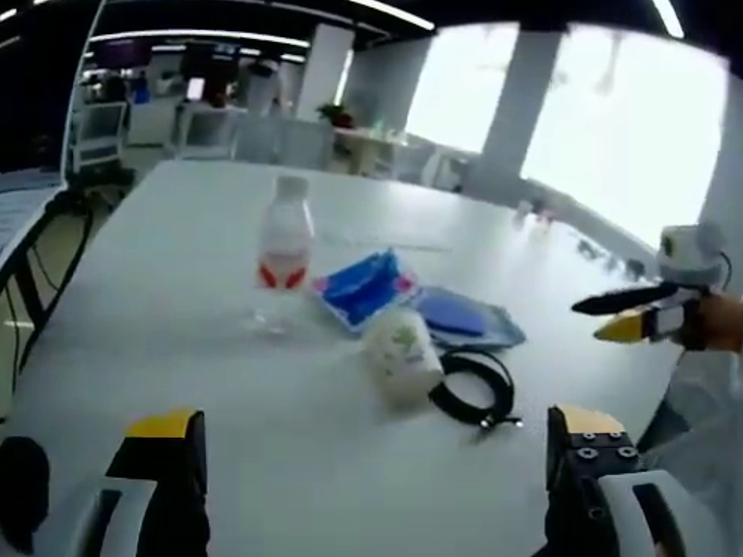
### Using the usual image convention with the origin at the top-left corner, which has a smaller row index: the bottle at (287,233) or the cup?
the bottle

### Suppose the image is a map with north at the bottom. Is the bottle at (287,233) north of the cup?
no

